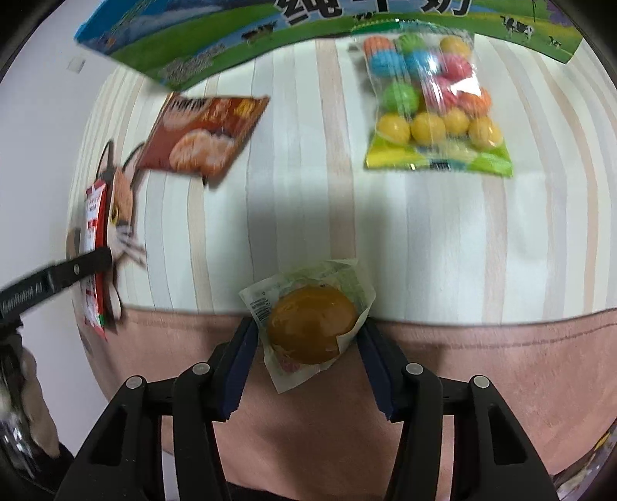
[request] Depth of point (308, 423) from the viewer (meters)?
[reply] Roughly 0.128 meters
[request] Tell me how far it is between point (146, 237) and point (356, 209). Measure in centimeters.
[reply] Roughly 14.9 centimeters
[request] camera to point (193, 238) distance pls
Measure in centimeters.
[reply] Roughly 13.3 centimeters
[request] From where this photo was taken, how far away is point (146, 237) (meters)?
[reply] Roughly 0.147 meters
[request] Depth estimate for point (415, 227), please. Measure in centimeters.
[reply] Roughly 10.3 centimeters
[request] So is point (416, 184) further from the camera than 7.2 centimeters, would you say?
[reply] Yep
